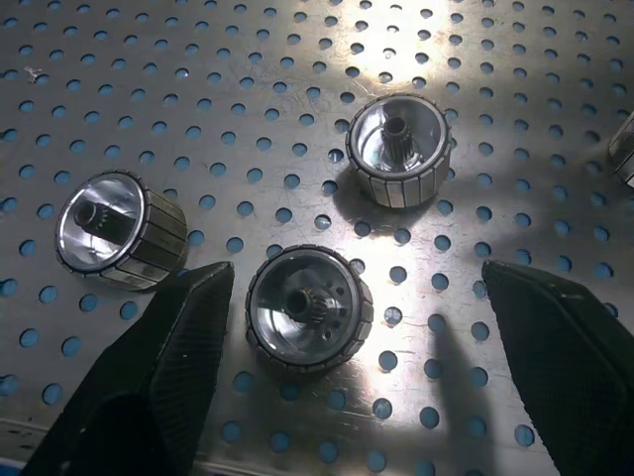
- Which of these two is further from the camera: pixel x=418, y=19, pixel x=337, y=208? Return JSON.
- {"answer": "pixel x=418, y=19"}
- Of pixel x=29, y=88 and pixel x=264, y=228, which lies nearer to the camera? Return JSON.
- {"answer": "pixel x=264, y=228"}
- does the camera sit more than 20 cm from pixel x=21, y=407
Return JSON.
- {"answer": false}
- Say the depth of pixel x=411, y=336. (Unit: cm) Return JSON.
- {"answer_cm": 12.5}
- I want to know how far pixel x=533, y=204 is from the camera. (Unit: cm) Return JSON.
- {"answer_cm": 14.5}
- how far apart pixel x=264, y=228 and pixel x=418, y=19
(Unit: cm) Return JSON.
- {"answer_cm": 12.6}
